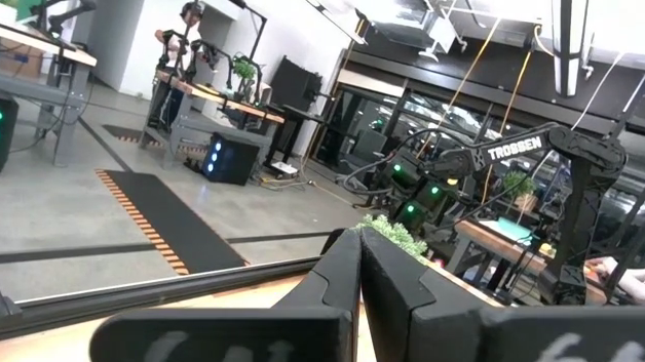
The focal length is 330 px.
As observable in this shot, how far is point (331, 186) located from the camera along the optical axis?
5016mm

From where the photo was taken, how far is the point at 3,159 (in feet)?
6.58

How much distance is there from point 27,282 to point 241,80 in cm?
261.4

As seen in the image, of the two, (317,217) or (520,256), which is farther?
(317,217)

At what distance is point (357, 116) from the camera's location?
5095mm

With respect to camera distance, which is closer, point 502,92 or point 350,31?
point 502,92

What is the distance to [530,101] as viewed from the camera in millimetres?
4181

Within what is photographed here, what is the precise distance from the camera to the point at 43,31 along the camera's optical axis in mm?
2120

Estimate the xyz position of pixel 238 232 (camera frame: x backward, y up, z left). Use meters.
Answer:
(-2.498, -0.386, 0.628)

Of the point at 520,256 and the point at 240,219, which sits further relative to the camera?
the point at 240,219

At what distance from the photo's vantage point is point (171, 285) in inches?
15.31

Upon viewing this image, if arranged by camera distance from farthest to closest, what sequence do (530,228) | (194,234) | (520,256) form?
(530,228), (194,234), (520,256)

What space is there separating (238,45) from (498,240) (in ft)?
12.77

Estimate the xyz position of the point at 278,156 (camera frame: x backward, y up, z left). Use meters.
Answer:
(-4.621, 0.340, 0.605)

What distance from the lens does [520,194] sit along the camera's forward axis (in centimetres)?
280.9

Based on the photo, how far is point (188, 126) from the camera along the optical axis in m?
3.19

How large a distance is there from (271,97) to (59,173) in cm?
236.7

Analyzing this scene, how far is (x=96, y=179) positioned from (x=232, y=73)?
164.8 centimetres

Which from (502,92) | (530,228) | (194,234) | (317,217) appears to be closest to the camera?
(194,234)

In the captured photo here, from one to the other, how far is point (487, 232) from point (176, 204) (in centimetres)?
219.2

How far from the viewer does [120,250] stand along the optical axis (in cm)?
174.3

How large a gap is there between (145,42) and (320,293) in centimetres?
537.6

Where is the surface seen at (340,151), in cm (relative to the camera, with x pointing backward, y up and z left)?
(-518.6, 46.1, -27.7)
